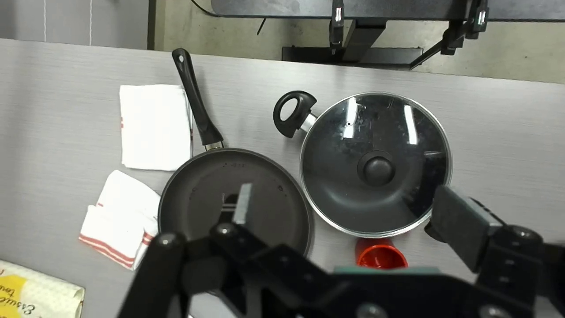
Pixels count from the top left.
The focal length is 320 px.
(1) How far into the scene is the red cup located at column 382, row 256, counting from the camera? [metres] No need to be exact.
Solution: 0.64m.
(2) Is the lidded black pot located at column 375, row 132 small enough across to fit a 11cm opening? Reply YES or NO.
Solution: NO.
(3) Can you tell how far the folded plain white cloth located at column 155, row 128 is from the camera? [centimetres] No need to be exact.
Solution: 69cm.
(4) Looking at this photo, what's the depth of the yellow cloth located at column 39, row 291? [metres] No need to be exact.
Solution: 0.72m.
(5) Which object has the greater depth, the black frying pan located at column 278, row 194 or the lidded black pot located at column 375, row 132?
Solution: The black frying pan.
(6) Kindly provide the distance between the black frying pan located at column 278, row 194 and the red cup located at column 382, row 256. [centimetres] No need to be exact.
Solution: 24cm.
